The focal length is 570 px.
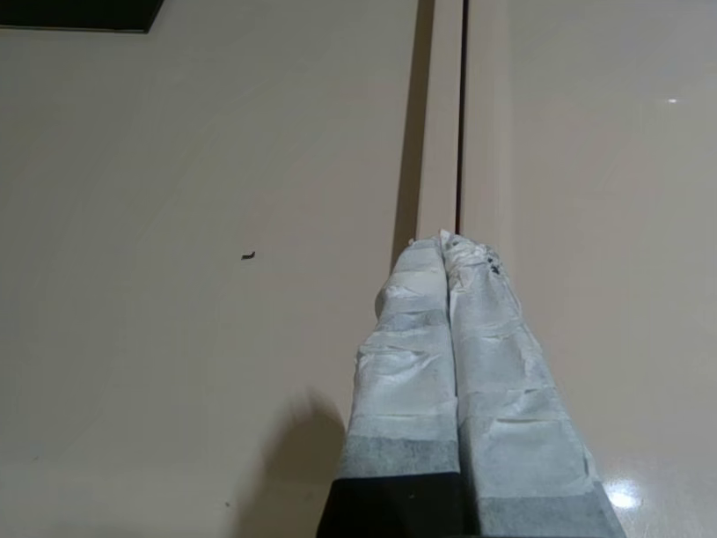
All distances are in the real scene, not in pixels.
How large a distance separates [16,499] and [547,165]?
0.848 ft

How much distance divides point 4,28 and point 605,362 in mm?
375

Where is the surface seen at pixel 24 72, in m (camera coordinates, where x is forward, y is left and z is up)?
(0.327, 0.184, 0.109)

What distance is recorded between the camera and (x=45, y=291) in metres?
0.256

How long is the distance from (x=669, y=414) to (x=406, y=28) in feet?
0.796

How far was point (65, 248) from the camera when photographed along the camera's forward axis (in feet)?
0.873

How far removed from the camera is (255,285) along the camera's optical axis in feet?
0.814

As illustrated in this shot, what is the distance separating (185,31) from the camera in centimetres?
33.5

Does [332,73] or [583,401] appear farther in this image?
[332,73]

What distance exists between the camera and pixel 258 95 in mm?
305

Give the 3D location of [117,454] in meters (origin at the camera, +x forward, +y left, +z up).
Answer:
(0.217, 0.090, -0.070)

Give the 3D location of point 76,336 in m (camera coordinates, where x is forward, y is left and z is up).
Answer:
(0.243, 0.117, -0.028)

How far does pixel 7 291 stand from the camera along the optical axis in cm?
25.7

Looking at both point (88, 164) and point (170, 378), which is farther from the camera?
point (88, 164)

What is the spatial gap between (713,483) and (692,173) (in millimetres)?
143

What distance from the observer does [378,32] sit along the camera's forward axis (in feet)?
1.058

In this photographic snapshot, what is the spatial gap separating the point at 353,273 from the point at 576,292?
95mm

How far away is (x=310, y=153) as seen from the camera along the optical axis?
283 millimetres

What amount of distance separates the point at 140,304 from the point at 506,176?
174 mm

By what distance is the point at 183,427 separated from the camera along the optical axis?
219mm

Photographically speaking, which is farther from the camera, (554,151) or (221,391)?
(554,151)
